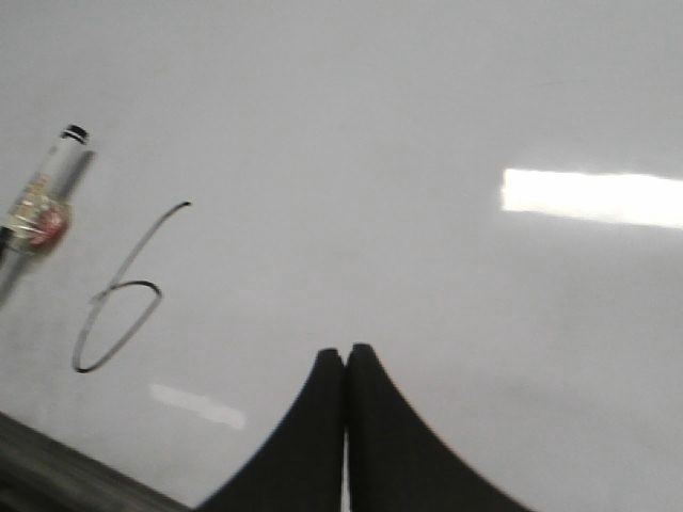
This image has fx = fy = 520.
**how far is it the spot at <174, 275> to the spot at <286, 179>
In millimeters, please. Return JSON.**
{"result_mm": 85}

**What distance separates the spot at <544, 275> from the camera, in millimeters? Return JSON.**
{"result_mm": 230}

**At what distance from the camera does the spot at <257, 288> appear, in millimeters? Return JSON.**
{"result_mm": 276}

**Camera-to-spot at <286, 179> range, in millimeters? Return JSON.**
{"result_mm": 299}

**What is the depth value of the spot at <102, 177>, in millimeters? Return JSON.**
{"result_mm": 362}

